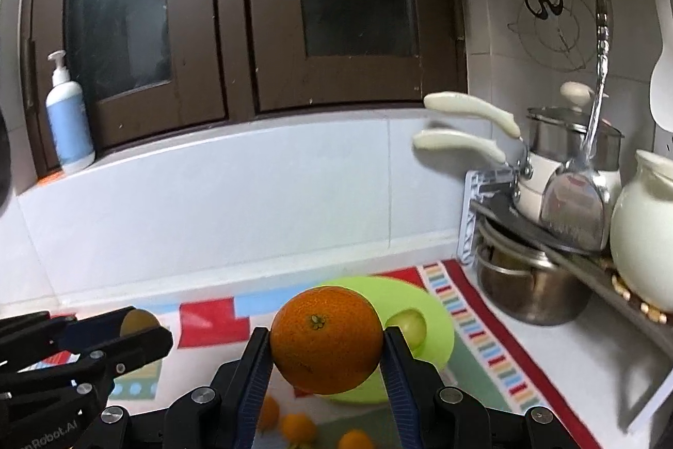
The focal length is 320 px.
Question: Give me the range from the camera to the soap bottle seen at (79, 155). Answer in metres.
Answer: The depth is 0.341 m.

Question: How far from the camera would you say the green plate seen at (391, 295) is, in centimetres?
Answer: 44.1 cm.

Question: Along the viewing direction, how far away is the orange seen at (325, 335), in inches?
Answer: 4.0 in from the camera.

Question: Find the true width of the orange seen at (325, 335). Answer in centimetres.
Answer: Probably around 4.0 cm.

